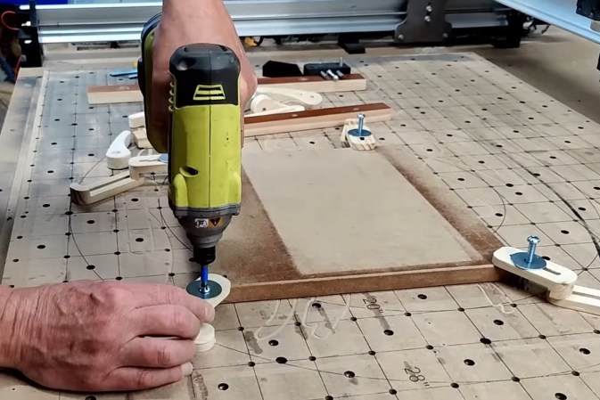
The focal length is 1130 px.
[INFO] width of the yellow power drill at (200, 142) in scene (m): 0.07
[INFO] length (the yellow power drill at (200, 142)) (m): 0.23
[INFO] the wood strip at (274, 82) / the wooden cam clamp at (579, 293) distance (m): 0.65
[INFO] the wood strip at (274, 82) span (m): 0.39
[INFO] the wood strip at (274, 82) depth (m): 1.58
